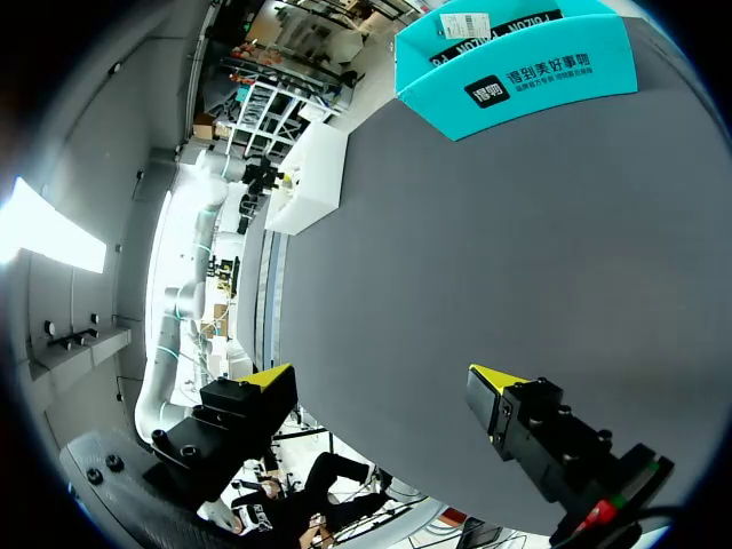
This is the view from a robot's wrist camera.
[request] Would you say the surface at <374, 245> or the surface at <261, 342> is farther from the camera?
[reply] surface at <261, 342>
[request] What's the z-distance of the surface at <328, 257> from the camera? Use feet. Leave out the unit.
[reply] 2.3
[request] Estimate how far from the lens the surface at <211, 221> is. Use feet. Leave out the unit.
[reply] 2.3
[request] Compared to the surface at <256, 323>, how much farther from the lens is the surface at <287, 127>? Use feet. Leave out the unit.
[reply] 7.0
